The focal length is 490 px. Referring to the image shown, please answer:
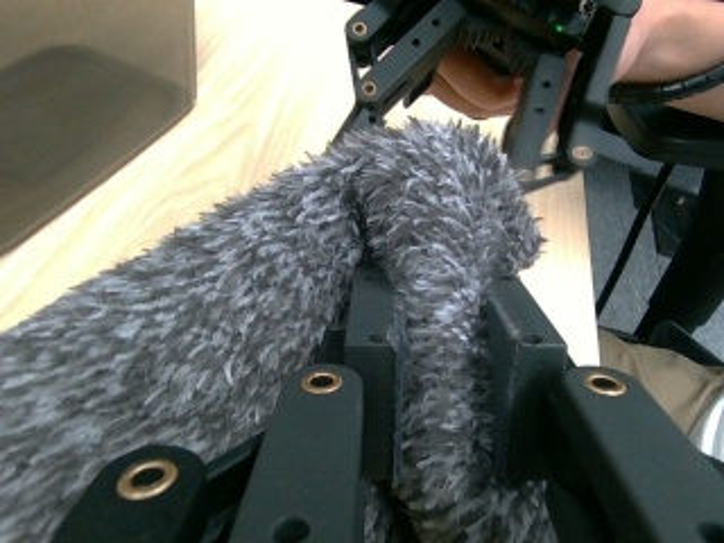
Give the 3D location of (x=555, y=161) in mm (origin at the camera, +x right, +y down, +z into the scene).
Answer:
(69, -39, 170)

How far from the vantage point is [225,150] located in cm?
31.8

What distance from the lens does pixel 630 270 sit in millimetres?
1260

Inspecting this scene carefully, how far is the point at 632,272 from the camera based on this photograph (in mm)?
1257

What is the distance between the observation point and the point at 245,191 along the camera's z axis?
0.983 ft

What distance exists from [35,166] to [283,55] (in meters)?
0.22

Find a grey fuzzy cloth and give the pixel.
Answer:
(191, 306)

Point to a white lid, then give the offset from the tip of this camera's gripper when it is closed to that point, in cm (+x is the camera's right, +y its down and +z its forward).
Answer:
[21,125], offset (-16.5, -7.2, 11.0)

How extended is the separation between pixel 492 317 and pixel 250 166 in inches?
10.01

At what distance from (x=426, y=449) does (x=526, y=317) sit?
2.8cm

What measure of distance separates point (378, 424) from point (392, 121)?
0.31 metres

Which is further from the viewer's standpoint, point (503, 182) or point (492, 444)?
point (503, 182)

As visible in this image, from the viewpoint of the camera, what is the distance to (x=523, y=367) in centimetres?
7.7

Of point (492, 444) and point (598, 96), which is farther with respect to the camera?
point (598, 96)

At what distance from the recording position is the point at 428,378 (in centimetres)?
8.6

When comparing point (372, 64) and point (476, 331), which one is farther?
point (372, 64)

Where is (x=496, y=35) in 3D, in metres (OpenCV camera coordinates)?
(0.050, -0.087, 0.178)

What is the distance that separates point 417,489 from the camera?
0.269 feet

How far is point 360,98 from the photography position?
17.1 centimetres
